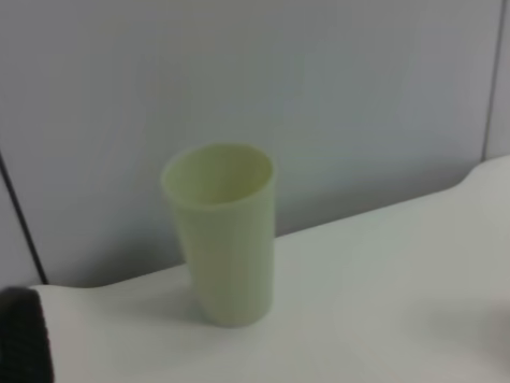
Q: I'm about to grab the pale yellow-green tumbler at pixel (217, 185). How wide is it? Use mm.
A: Around 63mm
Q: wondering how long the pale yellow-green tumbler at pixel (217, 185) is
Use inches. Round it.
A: Around 5in
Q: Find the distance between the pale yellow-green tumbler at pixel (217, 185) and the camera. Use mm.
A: Around 462mm
